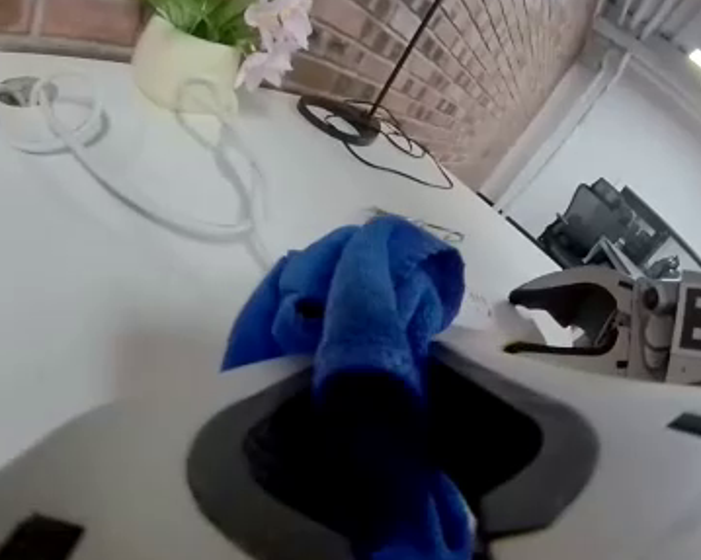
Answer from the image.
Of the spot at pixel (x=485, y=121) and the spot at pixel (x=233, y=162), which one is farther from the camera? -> the spot at pixel (x=485, y=121)
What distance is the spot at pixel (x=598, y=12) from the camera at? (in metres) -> approx. 1.35 m
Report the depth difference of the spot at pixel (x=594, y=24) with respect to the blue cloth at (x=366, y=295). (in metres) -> approx. 1.38 m
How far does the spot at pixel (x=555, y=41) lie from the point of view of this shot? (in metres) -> approx. 1.19 m
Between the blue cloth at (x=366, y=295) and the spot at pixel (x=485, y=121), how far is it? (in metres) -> approx. 1.78 m
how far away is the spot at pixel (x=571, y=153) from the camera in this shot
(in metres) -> approx. 2.56 m
